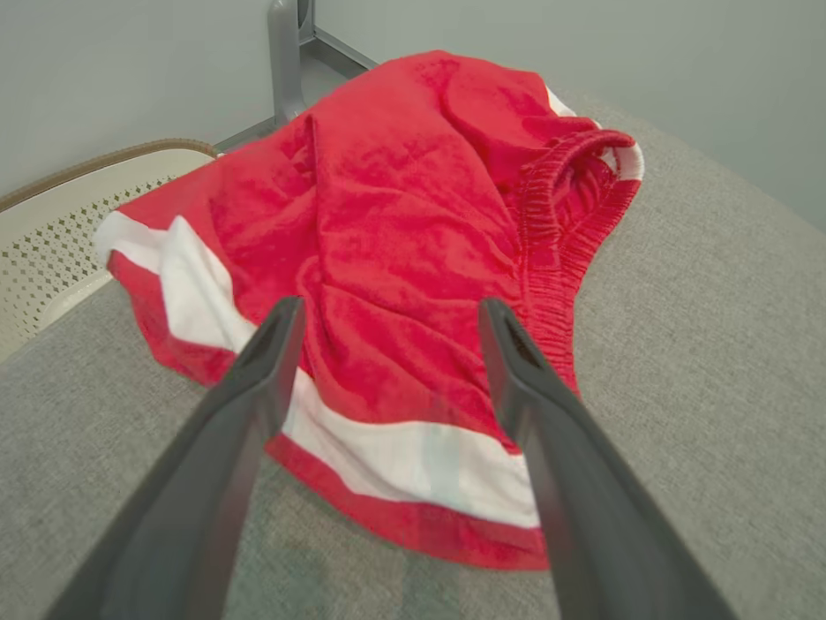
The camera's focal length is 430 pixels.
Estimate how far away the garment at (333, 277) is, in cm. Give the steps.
Real size ≈ 19.3 cm
Opposite edges: (104, 222), (570, 335)
Size in pixels = √((570 − 104)² + (335 − 222)²) = 480 px
Depth = focal length × real size ÷ size in pixels = 430 × 19.3 ÷ 480 = 17.3 cm
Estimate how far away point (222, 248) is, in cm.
15.3
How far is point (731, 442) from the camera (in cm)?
16.4
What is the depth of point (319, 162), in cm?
17.4
